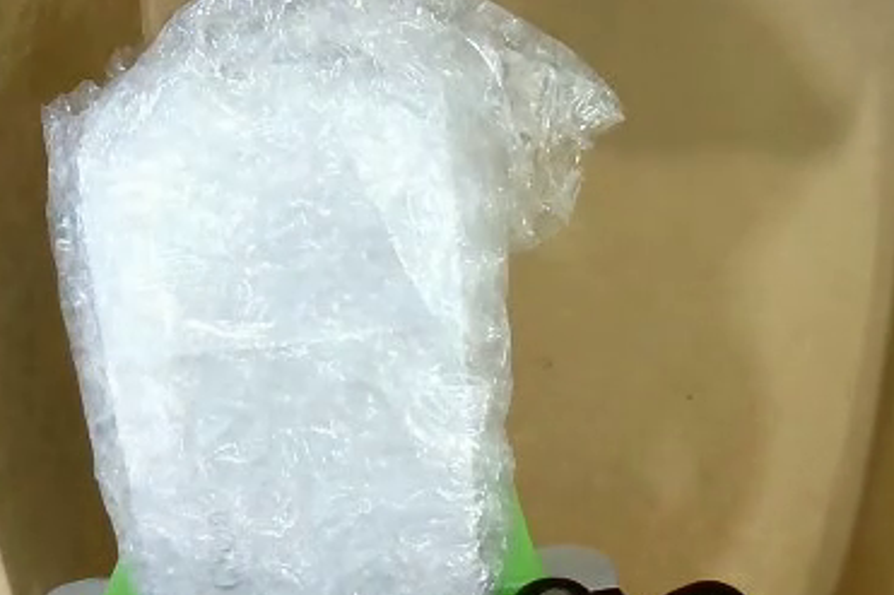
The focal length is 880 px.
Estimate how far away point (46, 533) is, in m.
0.154
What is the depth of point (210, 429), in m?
0.102
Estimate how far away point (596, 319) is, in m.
0.194
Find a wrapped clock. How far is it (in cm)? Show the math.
Pixel: (285, 466)
Endpoints: (66, 320), (504, 425)
Size in the image = √((504 − 66)² + (425 − 320)²) = 450 px
Actual size ≈ 5.5 cm
Depth = focal length × actual size / size in the image = 880 × 5.5 / 450 = 10.8 cm
